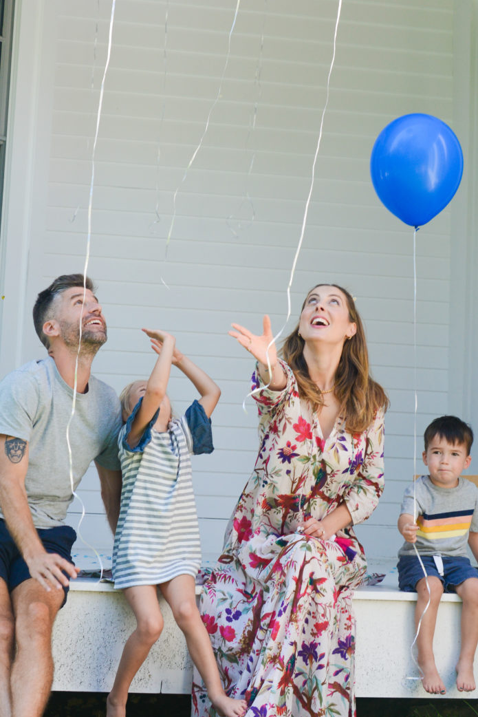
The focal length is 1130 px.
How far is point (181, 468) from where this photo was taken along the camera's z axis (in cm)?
321

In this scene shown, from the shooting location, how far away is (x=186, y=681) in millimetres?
3199

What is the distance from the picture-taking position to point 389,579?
4.12m

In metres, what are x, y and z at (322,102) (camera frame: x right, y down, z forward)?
(0.42, -1.28, 5.64)

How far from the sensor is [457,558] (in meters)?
3.55

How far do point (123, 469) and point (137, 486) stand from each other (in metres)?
0.08

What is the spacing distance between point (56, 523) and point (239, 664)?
0.66 metres

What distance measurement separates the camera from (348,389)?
3423mm

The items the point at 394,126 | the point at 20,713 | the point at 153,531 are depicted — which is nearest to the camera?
the point at 20,713

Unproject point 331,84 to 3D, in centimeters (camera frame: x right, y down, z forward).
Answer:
(47, -138, 567)

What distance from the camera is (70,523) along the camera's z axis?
498 centimetres

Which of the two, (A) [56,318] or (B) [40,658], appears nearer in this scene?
(B) [40,658]

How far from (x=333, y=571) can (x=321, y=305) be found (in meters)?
0.79

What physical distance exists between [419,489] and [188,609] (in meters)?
1.04

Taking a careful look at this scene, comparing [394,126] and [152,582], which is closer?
[152,582]

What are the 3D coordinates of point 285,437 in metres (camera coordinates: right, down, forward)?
(0.14, 0.23, 3.29)

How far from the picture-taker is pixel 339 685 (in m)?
3.11

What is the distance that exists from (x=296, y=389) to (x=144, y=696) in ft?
3.76

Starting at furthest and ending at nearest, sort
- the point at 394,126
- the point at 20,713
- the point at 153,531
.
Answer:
the point at 394,126 > the point at 153,531 > the point at 20,713

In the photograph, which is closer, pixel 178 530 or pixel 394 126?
pixel 178 530

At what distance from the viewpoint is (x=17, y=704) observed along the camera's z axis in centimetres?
265

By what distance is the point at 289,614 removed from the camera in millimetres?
2999

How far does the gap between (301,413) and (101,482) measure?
2.05ft
